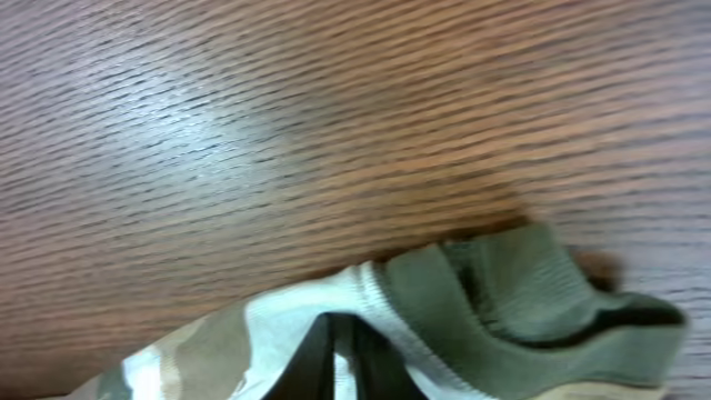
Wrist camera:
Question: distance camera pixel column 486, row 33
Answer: About 74 mm.

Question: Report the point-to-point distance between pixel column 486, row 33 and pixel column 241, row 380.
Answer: About 114 mm.

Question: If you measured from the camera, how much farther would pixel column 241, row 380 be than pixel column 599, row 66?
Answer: About 39 mm.

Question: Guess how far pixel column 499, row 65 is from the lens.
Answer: About 75 mm.

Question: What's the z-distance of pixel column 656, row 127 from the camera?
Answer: About 72 mm.

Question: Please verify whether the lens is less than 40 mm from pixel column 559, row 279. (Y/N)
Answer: N.

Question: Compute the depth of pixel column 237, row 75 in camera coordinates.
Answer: About 88 mm.

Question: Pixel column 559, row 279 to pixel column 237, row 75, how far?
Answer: About 88 mm.

